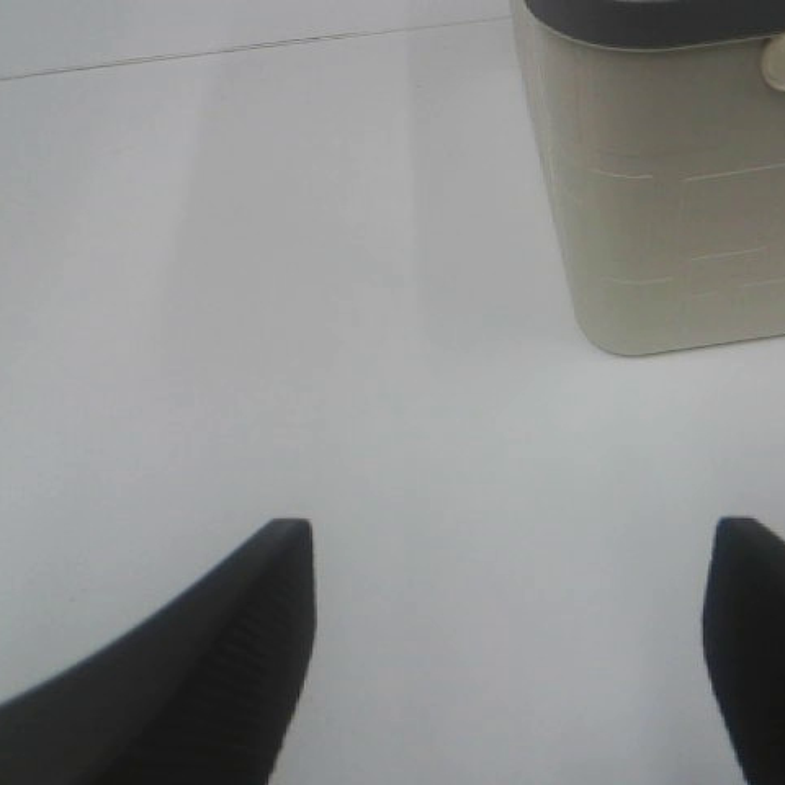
[INFO] end effector line-up move for the beige bin at (767, 167): right by 11.0 centimetres / up by 2.8 centimetres
[INFO] the beige bin at (767, 167) z-depth: 33.4 centimetres
